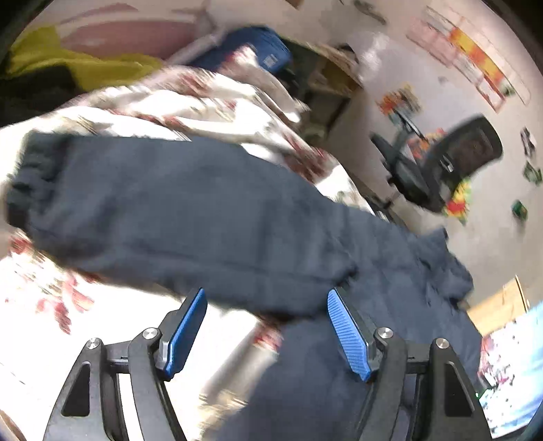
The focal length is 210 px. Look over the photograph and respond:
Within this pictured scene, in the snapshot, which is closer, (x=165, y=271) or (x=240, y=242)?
(x=165, y=271)

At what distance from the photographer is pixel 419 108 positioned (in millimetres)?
1240

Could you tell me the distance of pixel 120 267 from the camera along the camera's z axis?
0.15 meters

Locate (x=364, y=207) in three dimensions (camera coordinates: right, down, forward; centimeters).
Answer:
(22.6, -3.4, 48.4)

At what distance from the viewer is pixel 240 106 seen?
35.4 cm

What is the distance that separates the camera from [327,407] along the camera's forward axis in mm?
132

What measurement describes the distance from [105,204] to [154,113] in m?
0.17

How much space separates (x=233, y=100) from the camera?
1.187ft

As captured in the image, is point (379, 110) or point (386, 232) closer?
point (386, 232)

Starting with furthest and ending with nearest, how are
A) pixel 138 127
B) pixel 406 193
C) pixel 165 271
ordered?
pixel 406 193, pixel 138 127, pixel 165 271

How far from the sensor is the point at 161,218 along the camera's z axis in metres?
0.17

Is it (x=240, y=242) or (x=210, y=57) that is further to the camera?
(x=210, y=57)

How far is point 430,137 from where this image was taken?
4.247 ft

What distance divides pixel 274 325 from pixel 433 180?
100.6 centimetres

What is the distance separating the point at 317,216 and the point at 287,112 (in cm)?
36.7

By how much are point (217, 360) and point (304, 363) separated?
0.256 feet

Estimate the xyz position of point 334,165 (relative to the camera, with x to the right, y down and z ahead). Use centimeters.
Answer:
(15.3, -13.5, 49.3)

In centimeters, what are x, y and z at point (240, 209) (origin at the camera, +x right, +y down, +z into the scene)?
(-3.0, -1.0, 20.9)

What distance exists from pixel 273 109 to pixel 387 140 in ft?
4.83

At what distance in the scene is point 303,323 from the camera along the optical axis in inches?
7.88

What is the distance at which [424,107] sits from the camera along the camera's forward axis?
1.20 meters

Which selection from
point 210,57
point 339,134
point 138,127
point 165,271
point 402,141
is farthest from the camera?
point 339,134

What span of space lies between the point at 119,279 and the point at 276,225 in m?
0.17
